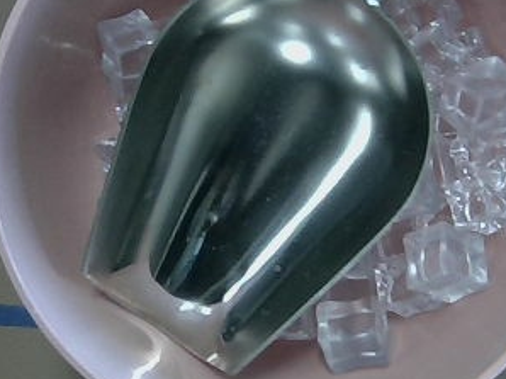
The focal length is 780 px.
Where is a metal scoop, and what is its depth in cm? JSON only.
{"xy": [277, 135], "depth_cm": 26.2}
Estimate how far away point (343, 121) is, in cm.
25.4
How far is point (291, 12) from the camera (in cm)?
24.5
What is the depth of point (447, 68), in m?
0.288
